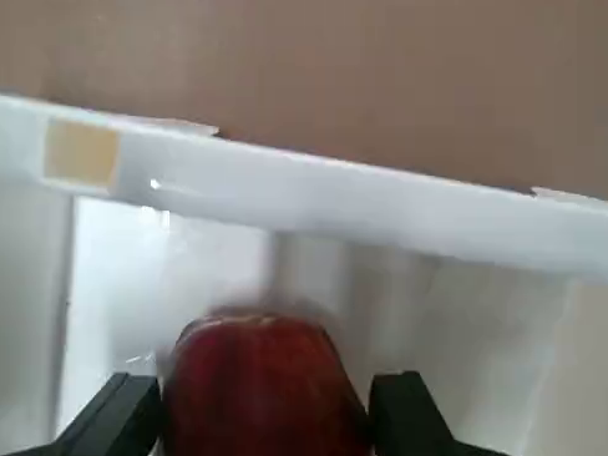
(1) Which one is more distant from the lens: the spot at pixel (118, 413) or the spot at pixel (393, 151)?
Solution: the spot at pixel (393, 151)
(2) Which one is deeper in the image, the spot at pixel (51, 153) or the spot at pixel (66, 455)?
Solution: the spot at pixel (66, 455)
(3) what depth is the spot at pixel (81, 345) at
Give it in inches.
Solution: 7.3 inches
